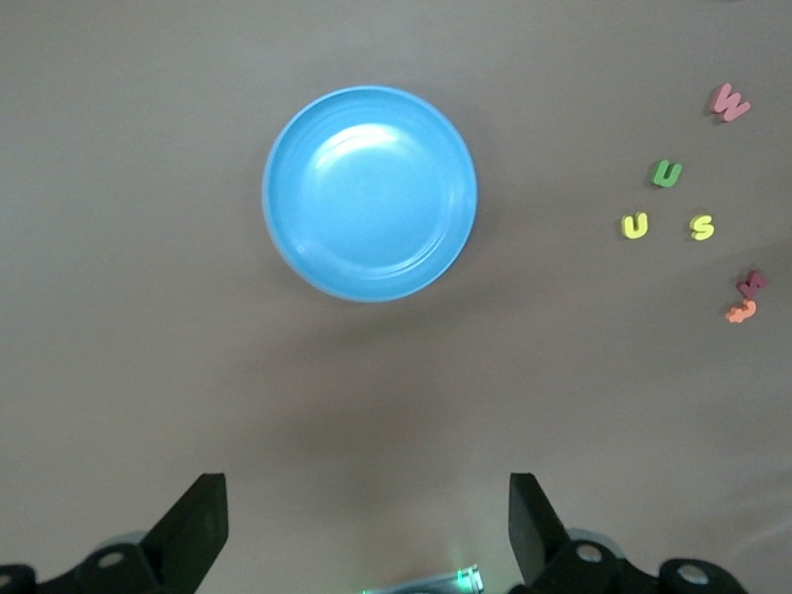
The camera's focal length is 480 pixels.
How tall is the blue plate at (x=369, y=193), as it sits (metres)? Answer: 0.022 m
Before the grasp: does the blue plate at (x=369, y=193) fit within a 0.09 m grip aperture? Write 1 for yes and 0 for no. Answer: 0
